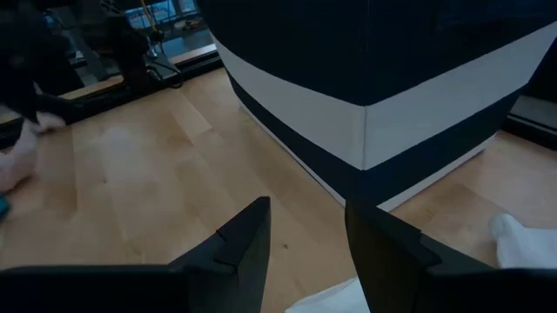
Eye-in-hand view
* **3D distance between the point at (463, 76) and the point at (402, 295):** 21 cm.
* **the point at (366, 288) → the point at (144, 99) length:** 63 cm.
* **depth at the point at (234, 134):** 45 cm.
* **the point at (402, 295) depth:** 7 cm.
* **the point at (144, 99) camera range:** 60 cm.
